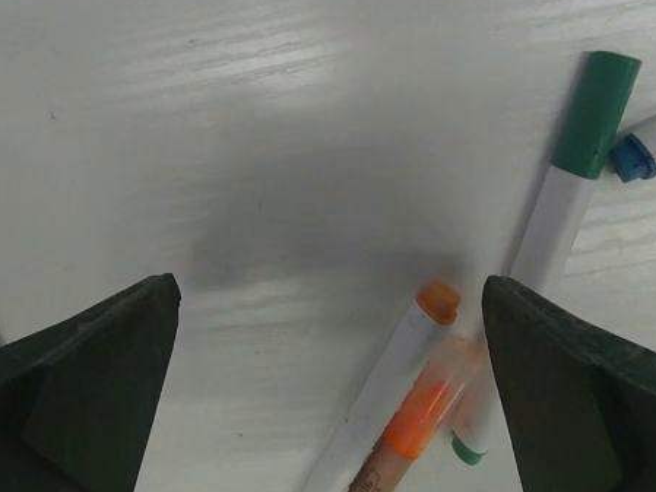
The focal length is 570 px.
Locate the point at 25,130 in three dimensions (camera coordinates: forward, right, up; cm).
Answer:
(15.5, -8.1, 3.1)

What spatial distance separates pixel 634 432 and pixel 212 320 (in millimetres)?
125

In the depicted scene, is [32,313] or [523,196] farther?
[32,313]

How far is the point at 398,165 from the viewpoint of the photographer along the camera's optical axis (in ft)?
0.496

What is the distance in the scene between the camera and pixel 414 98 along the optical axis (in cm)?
14.4

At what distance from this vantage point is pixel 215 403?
18.3 cm

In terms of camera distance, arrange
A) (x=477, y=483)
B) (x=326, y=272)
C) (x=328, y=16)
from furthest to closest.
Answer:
(x=477, y=483) > (x=326, y=272) > (x=328, y=16)

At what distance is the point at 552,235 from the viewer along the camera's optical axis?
5.95 inches

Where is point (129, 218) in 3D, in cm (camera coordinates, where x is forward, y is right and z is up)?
(16.2, -5.6, 0.8)

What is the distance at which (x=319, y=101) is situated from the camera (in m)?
0.147

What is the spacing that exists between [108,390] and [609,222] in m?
0.130

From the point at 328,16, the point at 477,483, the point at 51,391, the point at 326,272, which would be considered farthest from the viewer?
the point at 477,483

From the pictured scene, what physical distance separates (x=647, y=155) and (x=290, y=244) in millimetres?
96

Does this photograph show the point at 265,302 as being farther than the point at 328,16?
Yes

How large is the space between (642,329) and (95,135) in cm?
16.4

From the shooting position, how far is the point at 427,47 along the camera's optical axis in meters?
0.140

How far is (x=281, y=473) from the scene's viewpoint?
191mm

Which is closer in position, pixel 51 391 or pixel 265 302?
pixel 51 391

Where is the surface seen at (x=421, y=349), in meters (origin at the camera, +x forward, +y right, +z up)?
(0.170, 0.028, -0.031)

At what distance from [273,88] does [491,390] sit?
0.356 ft

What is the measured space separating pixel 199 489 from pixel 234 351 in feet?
0.185

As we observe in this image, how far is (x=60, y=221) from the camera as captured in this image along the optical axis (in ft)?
0.538

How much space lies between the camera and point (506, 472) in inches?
7.28
